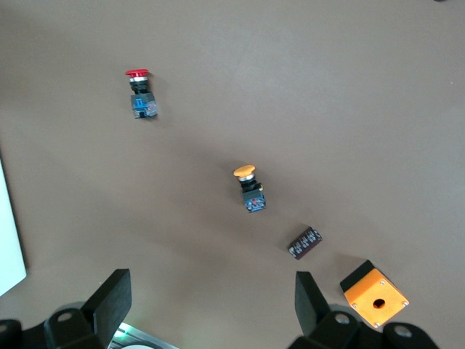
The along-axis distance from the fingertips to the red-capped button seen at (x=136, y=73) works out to 315 mm.
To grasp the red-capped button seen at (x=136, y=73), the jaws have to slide left.
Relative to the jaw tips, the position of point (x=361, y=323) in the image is lower.
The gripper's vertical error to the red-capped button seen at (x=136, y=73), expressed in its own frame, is 191 mm up.
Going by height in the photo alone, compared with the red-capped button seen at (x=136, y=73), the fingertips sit lower.
